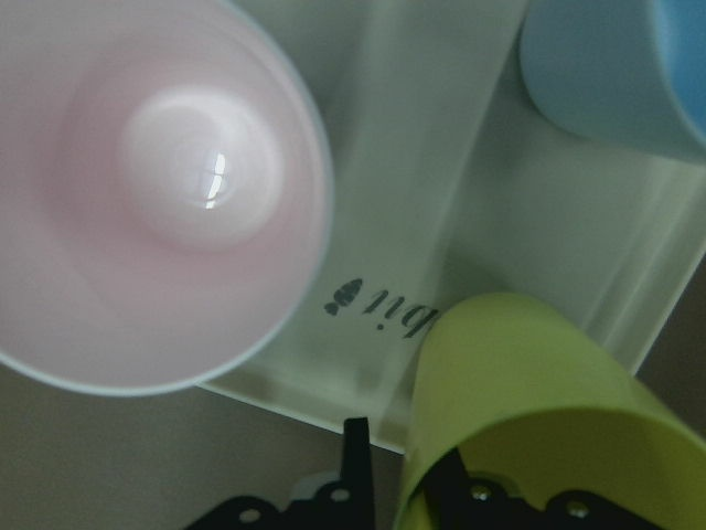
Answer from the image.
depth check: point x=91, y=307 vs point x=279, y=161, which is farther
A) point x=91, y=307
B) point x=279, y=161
B
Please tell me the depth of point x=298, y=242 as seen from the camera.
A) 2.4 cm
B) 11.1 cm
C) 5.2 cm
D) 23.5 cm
B
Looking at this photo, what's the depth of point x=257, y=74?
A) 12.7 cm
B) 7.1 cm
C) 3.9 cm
A
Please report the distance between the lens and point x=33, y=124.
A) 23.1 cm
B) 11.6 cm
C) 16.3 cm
B
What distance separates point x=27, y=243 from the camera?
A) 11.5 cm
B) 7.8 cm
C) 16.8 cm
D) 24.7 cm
A
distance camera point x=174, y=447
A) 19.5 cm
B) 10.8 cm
A
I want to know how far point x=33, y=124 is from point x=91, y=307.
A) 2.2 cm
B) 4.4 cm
B
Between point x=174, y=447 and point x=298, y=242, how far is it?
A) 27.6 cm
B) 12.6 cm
B
